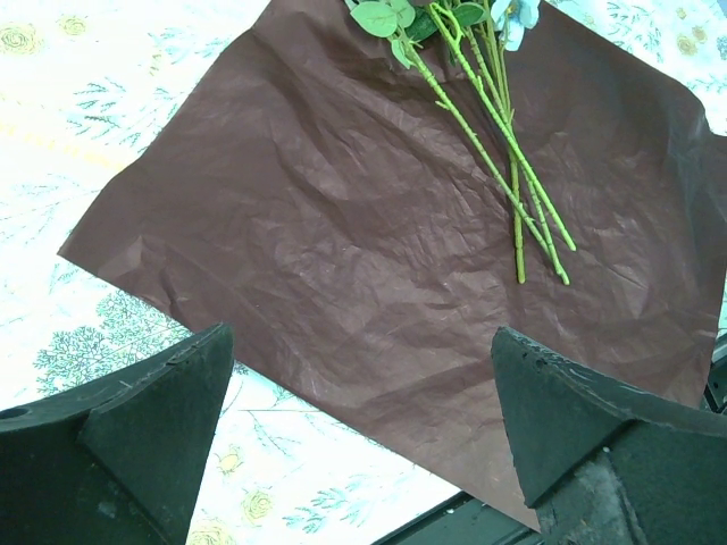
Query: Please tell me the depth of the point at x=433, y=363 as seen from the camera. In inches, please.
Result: 14.8 inches
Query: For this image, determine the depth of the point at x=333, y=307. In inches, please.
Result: 14.3 inches
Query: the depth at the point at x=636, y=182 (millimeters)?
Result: 490 millimeters
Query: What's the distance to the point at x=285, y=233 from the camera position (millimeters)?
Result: 365 millimeters
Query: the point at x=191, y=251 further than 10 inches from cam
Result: yes
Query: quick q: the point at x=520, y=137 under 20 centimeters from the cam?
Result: no
